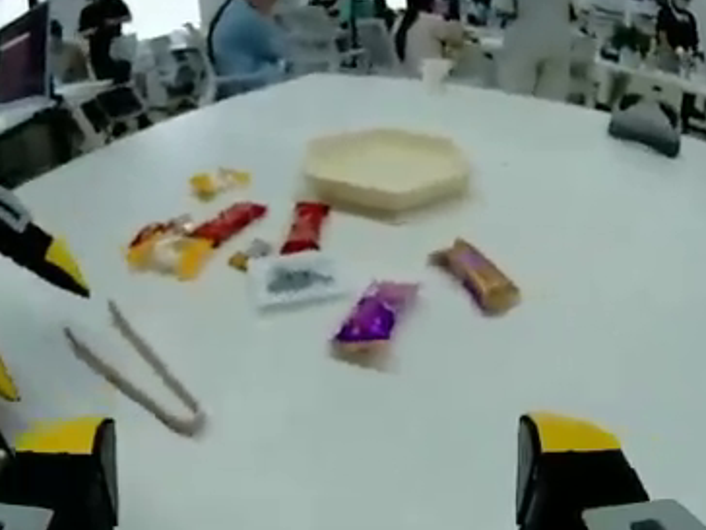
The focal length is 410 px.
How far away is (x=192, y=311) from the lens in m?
0.306

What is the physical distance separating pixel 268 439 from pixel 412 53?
2.432 meters

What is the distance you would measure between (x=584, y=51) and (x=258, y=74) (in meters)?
1.995

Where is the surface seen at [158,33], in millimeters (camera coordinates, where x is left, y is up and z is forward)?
(2525, 3010, 4318)

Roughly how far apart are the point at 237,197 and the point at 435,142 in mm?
276

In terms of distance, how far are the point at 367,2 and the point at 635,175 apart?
3.797 meters

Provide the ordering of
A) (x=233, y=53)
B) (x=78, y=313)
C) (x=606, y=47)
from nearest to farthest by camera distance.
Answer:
(x=78, y=313) < (x=233, y=53) < (x=606, y=47)

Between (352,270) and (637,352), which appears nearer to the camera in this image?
(637,352)

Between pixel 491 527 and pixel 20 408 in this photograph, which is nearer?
pixel 491 527

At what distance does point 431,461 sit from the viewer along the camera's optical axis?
20.4cm

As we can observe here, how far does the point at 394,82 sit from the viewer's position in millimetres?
1074

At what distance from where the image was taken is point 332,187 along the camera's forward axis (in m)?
0.436

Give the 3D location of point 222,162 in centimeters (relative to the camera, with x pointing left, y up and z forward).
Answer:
(19.5, 15.3, 57.7)

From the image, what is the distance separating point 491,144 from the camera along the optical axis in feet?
2.049

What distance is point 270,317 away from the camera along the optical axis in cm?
30.2

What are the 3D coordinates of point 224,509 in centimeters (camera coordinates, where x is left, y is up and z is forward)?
(6.3, -12.8, 17.8)

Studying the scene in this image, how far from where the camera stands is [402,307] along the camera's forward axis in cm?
29.7

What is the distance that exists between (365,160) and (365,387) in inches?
14.51

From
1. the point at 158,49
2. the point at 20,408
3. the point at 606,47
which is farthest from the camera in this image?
the point at 158,49

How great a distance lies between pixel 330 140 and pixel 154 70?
4579 millimetres

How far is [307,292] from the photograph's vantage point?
313 mm

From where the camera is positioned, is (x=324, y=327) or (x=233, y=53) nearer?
(x=324, y=327)

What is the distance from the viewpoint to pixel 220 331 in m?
0.289
